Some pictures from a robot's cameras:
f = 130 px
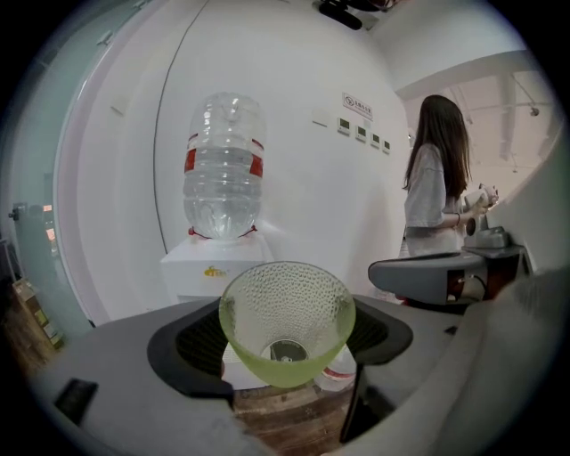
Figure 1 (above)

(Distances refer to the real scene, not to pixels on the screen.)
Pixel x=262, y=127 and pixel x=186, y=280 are 50.3cm apart.
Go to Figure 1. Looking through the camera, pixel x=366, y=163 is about 74.0cm away.
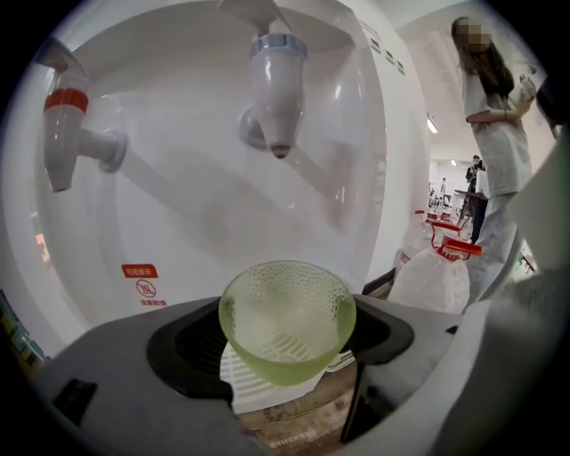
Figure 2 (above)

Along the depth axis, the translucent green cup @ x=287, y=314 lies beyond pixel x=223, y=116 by 2.7cm.
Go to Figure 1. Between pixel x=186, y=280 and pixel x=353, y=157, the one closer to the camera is pixel x=186, y=280.
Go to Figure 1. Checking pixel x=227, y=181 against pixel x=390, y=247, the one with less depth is pixel x=227, y=181.
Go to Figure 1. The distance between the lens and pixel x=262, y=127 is 37.6cm.
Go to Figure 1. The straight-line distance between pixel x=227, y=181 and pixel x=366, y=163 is 84.3cm.
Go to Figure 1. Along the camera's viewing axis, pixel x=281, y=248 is 67.5cm out.
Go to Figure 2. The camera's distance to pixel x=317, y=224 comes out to 11.6cm.
